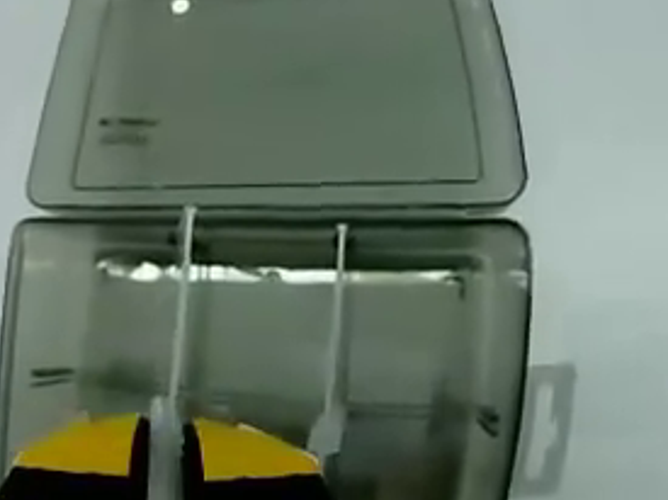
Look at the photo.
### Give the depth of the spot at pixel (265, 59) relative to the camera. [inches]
The camera is 6.7 in from the spot at pixel (265, 59).

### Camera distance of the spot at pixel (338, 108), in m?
0.163 m, roughly.

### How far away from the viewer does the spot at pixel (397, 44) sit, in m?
That's 0.166 m.

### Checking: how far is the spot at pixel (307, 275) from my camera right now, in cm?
It's 18.0 cm away.

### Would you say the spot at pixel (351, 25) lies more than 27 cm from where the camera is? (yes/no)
No.

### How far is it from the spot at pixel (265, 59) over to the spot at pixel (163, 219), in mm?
Roughly 66 mm in a straight line.

